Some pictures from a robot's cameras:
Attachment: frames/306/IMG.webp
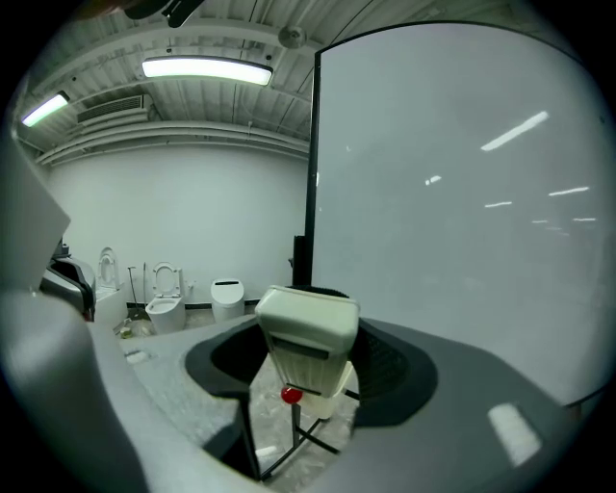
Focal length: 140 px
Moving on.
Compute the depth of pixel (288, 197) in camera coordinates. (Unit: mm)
2386
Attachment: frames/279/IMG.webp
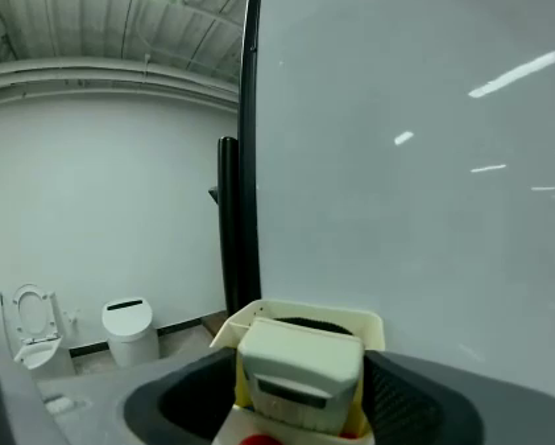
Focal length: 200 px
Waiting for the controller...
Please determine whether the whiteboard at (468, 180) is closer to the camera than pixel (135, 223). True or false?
True.
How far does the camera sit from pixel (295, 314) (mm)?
163
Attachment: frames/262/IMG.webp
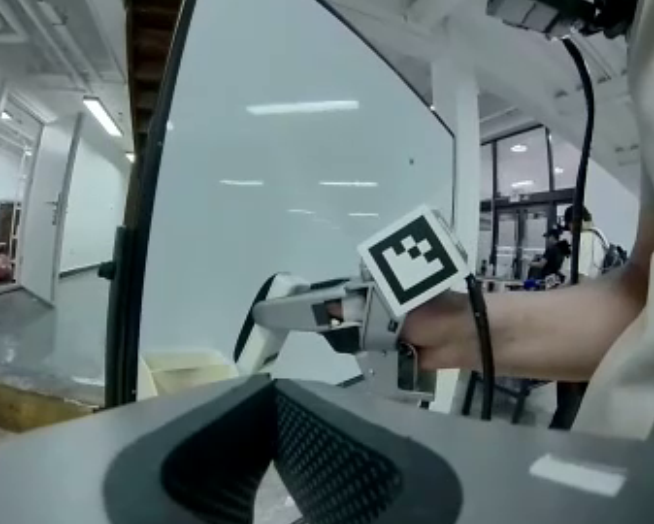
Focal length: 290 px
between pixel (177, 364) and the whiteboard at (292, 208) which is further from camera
whiteboard at (292, 208)
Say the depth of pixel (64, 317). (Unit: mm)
1909
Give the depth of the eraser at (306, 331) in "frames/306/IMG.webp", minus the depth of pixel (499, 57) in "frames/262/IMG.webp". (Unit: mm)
-1992
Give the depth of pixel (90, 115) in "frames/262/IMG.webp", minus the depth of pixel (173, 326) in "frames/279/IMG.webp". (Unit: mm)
605
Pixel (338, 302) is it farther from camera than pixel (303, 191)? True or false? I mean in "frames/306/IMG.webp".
False.
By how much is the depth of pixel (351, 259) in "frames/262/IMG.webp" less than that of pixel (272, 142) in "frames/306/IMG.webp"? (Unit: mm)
1188
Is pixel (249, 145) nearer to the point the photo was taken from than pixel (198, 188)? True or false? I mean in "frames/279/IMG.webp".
True.
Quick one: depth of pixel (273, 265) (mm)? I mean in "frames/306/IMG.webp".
2321
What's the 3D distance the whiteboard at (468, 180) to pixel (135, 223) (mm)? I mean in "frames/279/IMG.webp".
2240
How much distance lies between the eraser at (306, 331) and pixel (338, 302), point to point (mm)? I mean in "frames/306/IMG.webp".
20
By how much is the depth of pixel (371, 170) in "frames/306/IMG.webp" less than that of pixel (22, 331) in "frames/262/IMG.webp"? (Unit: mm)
1263
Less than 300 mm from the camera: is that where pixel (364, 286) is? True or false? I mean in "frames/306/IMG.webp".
True.
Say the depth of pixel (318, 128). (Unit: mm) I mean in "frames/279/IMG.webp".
166
